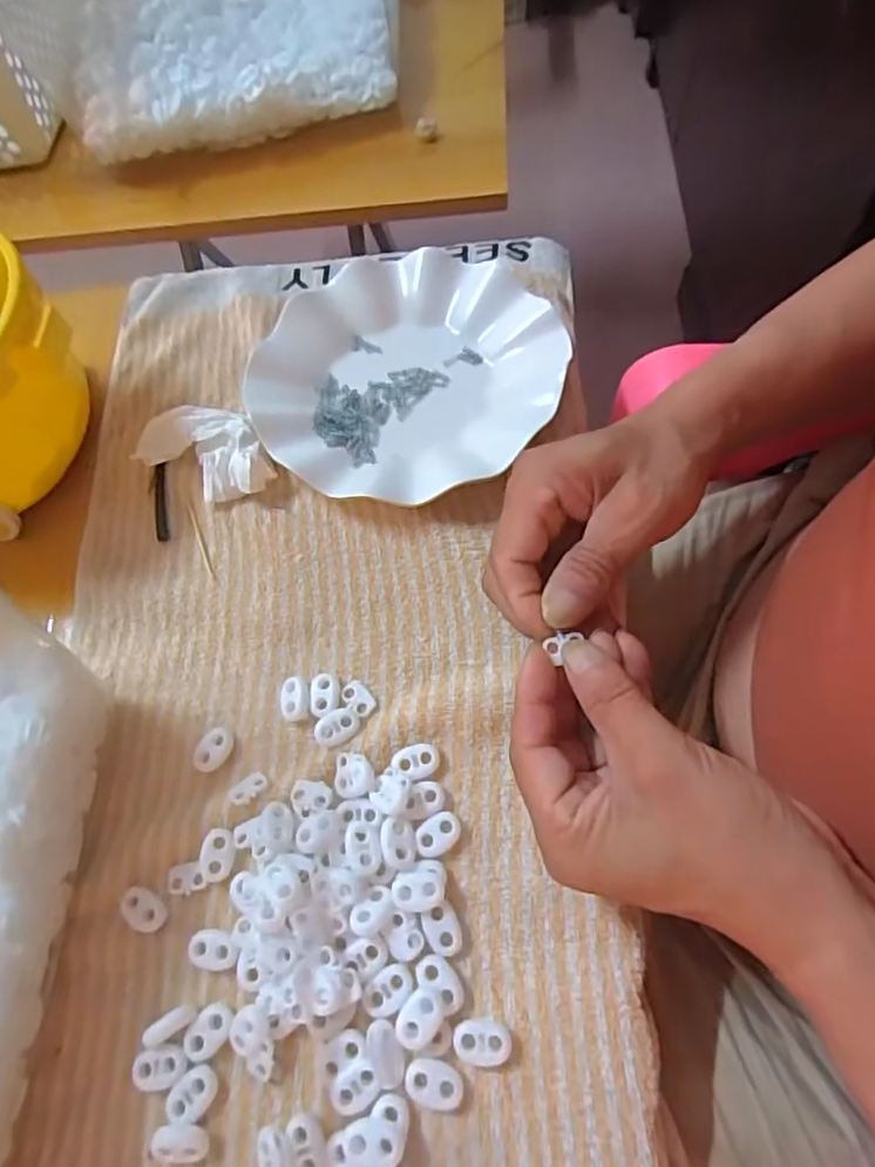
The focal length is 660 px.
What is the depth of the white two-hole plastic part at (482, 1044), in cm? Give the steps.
Opposite edges: (452, 1044), (513, 1044)
True span ≈ 2.4 cm
Span in the image = 513 − 452 = 61 px
Distance = focal length × true span / span in the image = 660 × 2.4 / 61 = 26.0 cm
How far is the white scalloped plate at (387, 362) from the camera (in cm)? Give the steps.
Opposite edges: (243, 378), (567, 378)
True span ≈ 19.6 cm
Span in the image = 567 − 243 = 324 px
Distance = focal length × true span / span in the image = 660 × 19.6 / 324 = 39.9 cm
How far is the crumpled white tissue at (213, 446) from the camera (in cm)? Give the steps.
Opposite edges: (135, 455), (267, 455)
True span ≈ 7.8 cm
Span in the image = 267 − 135 = 132 px
Distance = focal length × true span / span in the image = 660 × 7.8 / 132 = 39.0 cm
